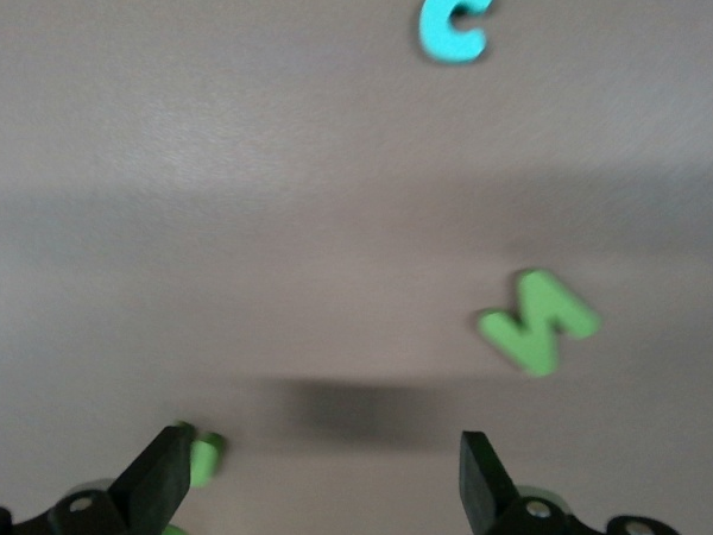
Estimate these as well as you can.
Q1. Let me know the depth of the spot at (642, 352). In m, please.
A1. 0.172 meters

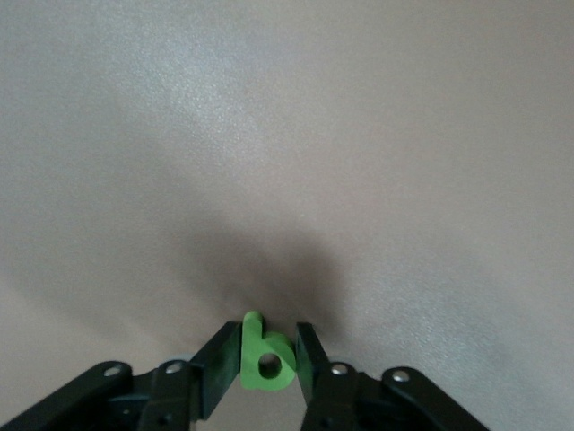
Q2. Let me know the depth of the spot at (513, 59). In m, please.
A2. 0.140 meters

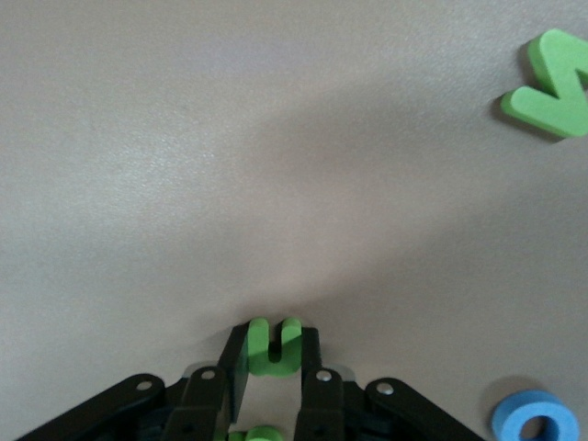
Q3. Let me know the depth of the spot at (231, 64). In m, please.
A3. 0.137 meters

